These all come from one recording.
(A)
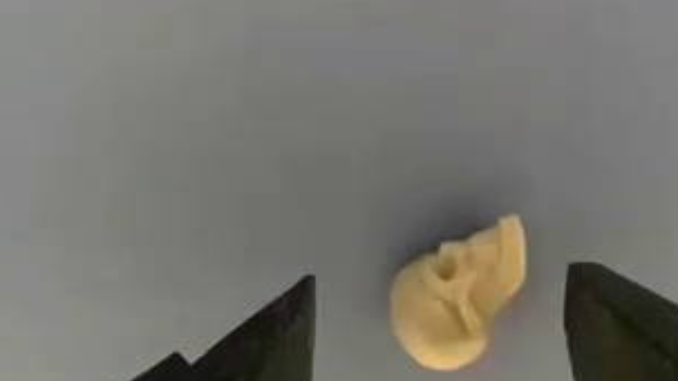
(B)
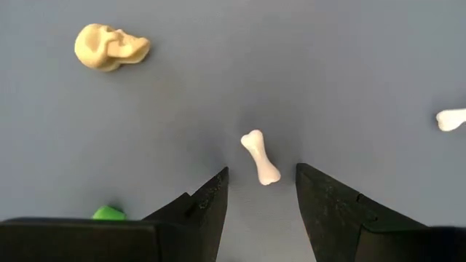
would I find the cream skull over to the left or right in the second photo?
left
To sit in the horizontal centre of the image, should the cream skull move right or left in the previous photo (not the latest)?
left
